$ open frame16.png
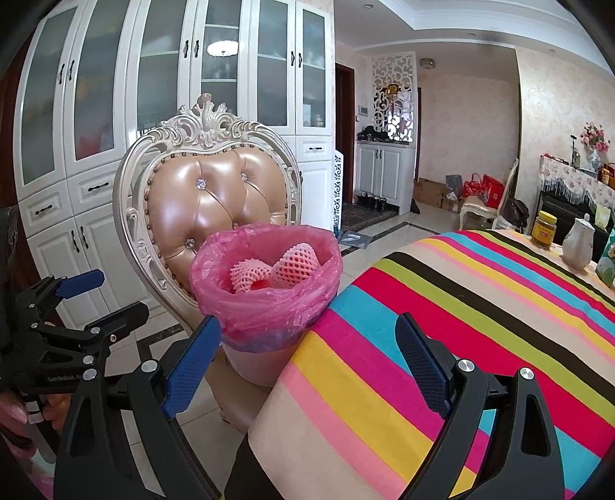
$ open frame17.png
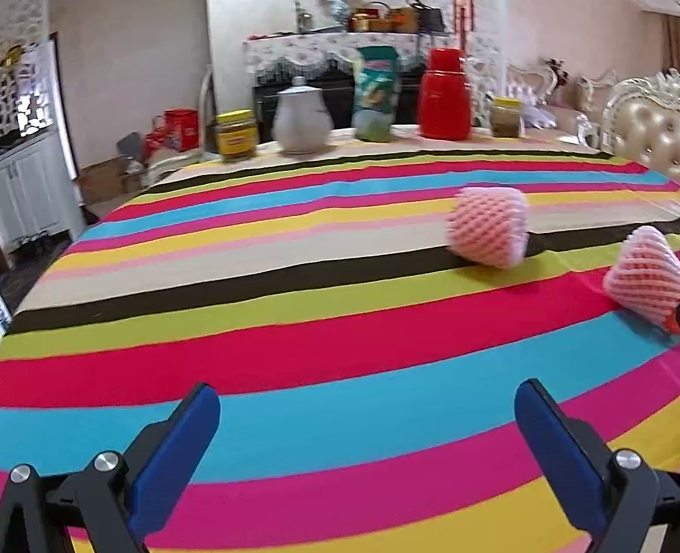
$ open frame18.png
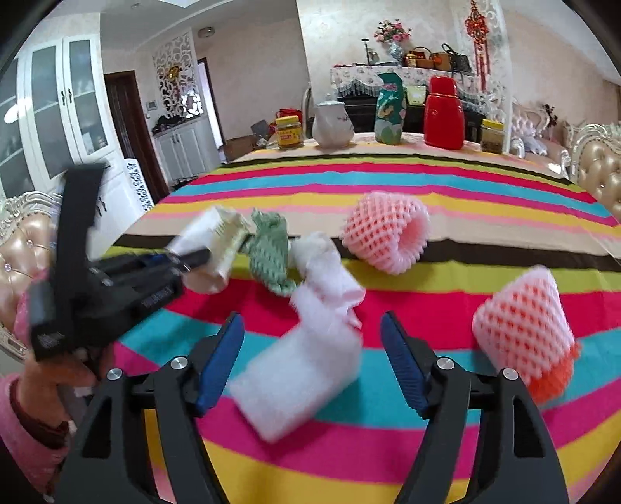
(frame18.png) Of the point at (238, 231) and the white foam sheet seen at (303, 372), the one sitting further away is the point at (238, 231).
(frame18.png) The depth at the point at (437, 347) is 168 mm.
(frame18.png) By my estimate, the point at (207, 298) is 249 mm from the camera.
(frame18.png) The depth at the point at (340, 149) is 644 mm.
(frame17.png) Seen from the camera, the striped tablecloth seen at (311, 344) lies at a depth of 265 mm.
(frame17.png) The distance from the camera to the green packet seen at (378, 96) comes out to 757 mm.
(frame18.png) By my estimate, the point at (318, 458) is 116 mm from the camera.
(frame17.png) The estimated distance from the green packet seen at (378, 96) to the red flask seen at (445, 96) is 165 mm.
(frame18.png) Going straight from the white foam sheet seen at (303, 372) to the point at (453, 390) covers 98 mm.
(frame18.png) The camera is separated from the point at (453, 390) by 61 mm.
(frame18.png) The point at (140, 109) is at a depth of 2183 mm.
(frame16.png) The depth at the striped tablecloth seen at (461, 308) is 302 mm.
